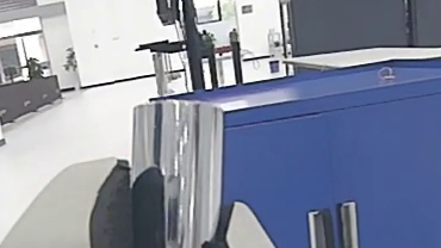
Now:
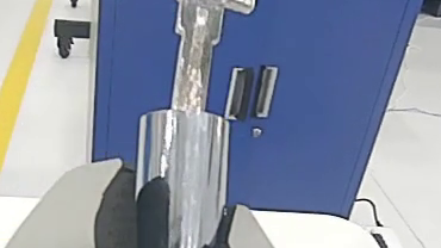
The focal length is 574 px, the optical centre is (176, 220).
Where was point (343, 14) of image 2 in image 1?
[407, 135]
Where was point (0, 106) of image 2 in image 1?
out of view
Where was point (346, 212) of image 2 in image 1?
out of view
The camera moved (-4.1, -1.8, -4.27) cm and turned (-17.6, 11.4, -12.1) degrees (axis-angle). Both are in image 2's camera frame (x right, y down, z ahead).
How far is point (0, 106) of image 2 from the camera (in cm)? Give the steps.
Same point in image 1: out of view, so can't triangulate
Estimated depth: about 220.3 cm
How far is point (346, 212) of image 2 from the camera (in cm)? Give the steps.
Same point in image 1: out of view, so can't triangulate
Estimated depth: about 138.7 cm
